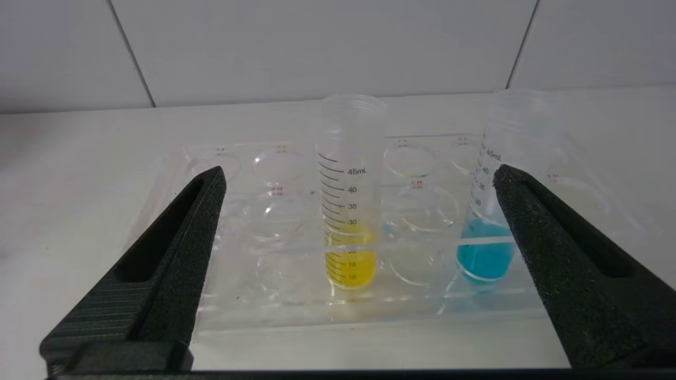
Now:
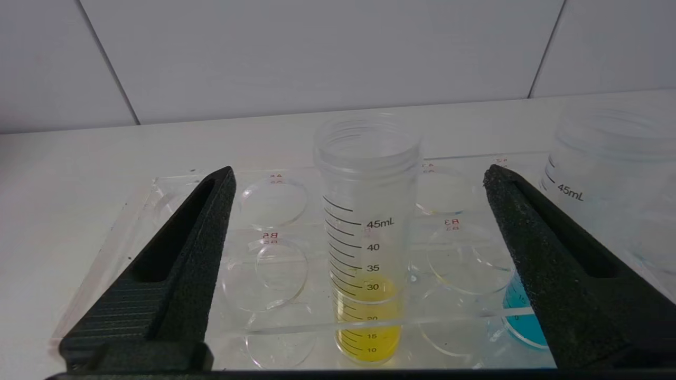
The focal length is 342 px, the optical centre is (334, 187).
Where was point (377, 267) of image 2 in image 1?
[355, 205]
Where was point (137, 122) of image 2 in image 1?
[153, 105]
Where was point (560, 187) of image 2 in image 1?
[487, 151]
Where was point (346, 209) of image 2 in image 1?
[333, 161]
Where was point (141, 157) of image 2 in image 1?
[158, 135]
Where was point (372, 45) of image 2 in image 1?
[365, 40]
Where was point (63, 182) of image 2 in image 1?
[91, 155]
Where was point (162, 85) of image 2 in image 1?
[177, 71]
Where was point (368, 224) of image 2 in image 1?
[349, 171]
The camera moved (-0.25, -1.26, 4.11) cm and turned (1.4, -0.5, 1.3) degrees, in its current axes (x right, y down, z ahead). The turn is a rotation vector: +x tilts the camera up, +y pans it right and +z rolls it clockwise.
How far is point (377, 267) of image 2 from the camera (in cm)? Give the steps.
Match in image 1: (355, 205)
Lens distortion: small
Without the rotation = (355, 205) rotated by (-1.4, 0.5, -1.3) degrees = (359, 213)
Parallax in y = 213 - 267 = -54 px
Pixels from centre = 213 - 187 = 26 px
Depth = (focal length × move down - pixels from centre × move ahead) / parallax = (342 × (-1.26) - 26 × 4.11) / (-54) = (-430.92 - 106.86) / (-54) = -537.78 / (-54) = 10.0 cm
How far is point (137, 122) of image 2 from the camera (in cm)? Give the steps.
Match in image 1: (153, 105)
Lens distortion: small
Without the rotation = (153, 105) rotated by (-1.4, 0.5, -1.3) degrees = (156, 118)
Parallax in x = 156 - 137 = 19 px
Pixels from centre = 156 - 334 = -178 px
Depth = (focal length × move right - pixels from centre × move ahead) / parallax = (342 × (-0.25) - (-178) × 4.11) / 19 = (-85.5 - (-731.58)) / 19 = 646.08 / 19 = 34.0 cm
